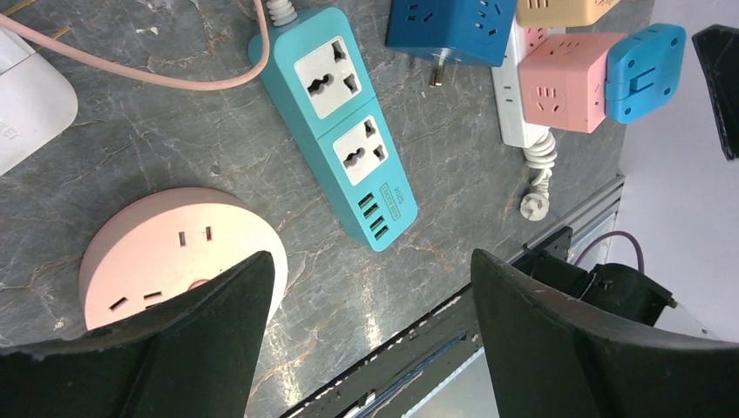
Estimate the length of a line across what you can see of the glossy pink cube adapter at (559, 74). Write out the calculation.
True span ~ 6.6 cm
Opposite edges: (518, 67), (604, 83)
Span in pixels = sqrt((604 - 518)**2 + (83 - 67)**2) = 87 px
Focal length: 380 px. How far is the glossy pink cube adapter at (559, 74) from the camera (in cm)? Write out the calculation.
Depth = focal length * true span / span in pixels = 380 * 6.6 / 87 = 28.8 cm
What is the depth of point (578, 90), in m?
0.287
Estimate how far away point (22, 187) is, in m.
0.162
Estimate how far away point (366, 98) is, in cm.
22.6
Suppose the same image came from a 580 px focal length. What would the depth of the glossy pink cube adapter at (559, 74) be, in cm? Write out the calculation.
Depth = focal length * true span / span in pixels = 580 * 6.6 / 87 = 44.0 cm
